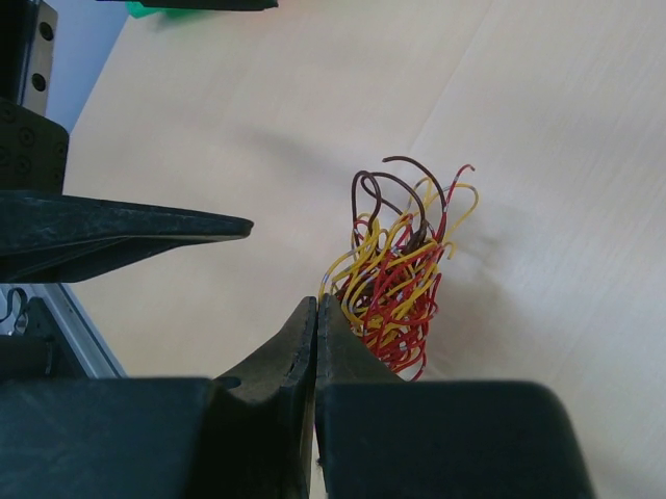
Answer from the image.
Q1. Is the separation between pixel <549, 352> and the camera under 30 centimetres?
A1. Yes.

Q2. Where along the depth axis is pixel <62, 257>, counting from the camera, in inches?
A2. About 5.3 inches.

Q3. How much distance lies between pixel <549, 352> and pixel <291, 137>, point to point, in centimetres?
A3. About 24.3 centimetres.

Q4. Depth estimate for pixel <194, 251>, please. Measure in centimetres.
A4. About 37.4 centimetres.

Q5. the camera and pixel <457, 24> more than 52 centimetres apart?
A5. No.

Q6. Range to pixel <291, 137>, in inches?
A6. About 13.3 inches.

